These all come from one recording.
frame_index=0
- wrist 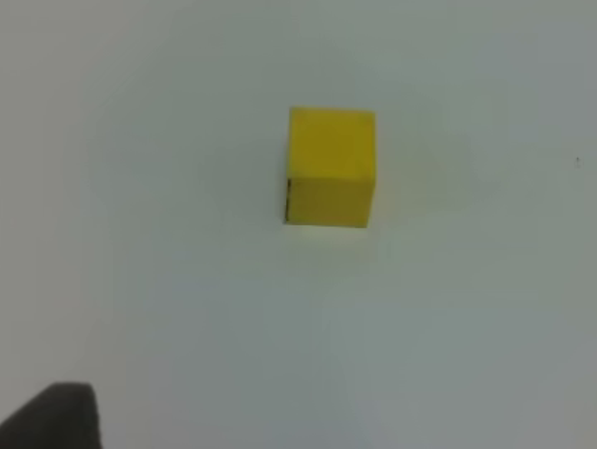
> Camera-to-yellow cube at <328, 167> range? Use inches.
14.7 inches
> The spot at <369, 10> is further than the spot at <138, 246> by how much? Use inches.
3.4 inches
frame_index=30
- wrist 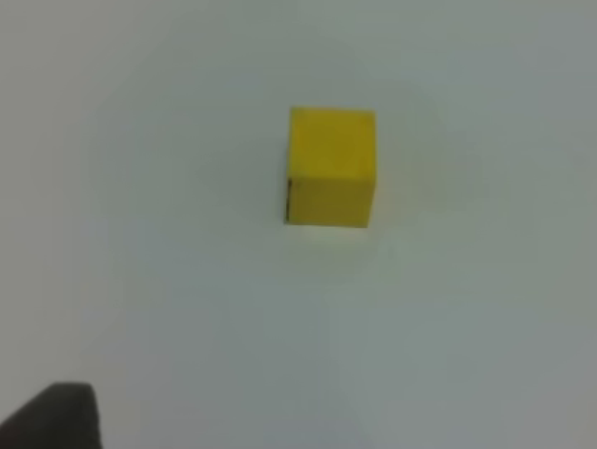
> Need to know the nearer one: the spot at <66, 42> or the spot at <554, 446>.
the spot at <554, 446>
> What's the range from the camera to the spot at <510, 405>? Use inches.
14.3 inches
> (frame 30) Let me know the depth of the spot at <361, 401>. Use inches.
14.3 inches
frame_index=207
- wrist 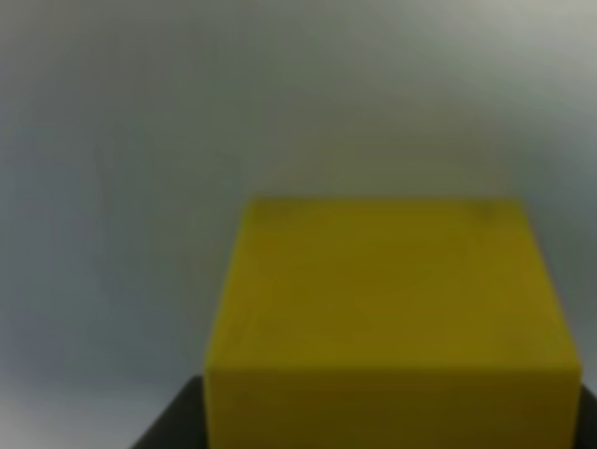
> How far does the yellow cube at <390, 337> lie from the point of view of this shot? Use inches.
3.9 inches
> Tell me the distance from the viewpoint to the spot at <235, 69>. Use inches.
4.6 inches
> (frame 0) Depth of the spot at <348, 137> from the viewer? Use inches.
15.0 inches
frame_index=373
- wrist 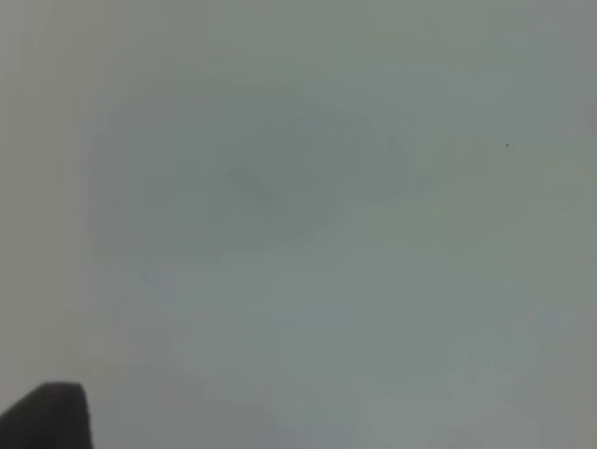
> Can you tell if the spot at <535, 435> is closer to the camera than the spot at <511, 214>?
yes
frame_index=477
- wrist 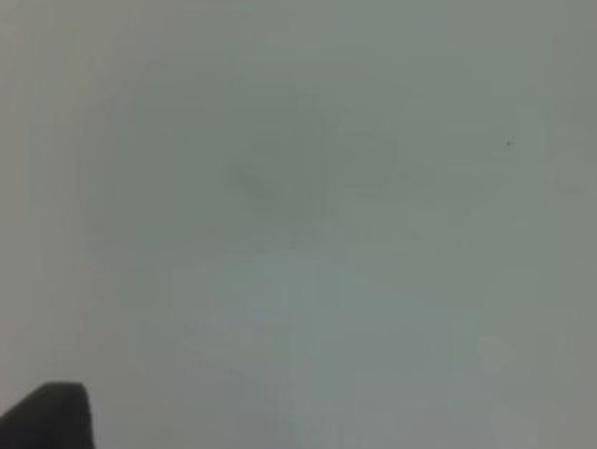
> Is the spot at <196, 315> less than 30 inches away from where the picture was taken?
yes
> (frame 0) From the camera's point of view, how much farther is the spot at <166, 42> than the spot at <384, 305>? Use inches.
3.1 inches
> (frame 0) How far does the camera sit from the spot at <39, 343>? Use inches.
14.7 inches
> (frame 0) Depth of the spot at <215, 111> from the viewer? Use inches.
17.4 inches
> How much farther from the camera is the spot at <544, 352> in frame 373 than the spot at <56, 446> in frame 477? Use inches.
10.7 inches
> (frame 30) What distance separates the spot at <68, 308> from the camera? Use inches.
15.0 inches
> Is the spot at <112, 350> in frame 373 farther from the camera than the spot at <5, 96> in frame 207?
yes
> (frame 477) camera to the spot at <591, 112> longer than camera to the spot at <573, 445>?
yes
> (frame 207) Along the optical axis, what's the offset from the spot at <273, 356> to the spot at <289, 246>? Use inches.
0.8 inches
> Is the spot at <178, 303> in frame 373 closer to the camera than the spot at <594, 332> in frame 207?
no
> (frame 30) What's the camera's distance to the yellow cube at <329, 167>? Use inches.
14.7 inches
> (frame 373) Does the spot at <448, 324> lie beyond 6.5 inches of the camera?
yes
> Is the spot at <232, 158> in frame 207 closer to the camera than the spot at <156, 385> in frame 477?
yes
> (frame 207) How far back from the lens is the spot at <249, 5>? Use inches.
4.4 inches
